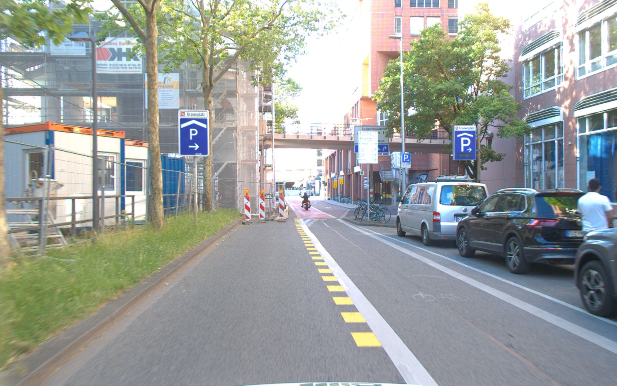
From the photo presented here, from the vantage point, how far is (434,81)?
27.9m

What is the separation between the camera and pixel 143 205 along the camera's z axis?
59.9ft

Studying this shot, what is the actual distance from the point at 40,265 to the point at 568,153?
74.9ft

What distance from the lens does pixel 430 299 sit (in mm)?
7611

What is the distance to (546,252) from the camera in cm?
960

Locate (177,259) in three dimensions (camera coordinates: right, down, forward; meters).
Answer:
(-2.84, 1.38, 10.80)

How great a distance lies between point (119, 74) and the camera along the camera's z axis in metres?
30.9

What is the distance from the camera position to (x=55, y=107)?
30.3 meters

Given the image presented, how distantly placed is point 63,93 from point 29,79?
5.60 metres

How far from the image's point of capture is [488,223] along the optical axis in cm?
1187

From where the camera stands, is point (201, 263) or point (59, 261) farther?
point (201, 263)

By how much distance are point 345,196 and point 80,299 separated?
65.7m

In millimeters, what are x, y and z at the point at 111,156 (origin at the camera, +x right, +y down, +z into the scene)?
(-5967, -942, 15366)

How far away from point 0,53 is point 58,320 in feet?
13.7

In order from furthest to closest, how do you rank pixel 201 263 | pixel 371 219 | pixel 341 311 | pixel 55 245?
pixel 371 219
pixel 201 263
pixel 55 245
pixel 341 311

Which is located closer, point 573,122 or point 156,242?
point 156,242

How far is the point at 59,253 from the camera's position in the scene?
9274mm

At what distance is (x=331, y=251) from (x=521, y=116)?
1912 cm

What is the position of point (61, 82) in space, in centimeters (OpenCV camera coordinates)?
(-1605, -649, 3302)

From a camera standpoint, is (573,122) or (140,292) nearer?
(140,292)

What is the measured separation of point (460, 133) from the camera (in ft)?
77.8

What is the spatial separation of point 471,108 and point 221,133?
46.4 feet

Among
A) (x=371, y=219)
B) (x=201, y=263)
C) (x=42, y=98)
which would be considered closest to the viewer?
(x=201, y=263)
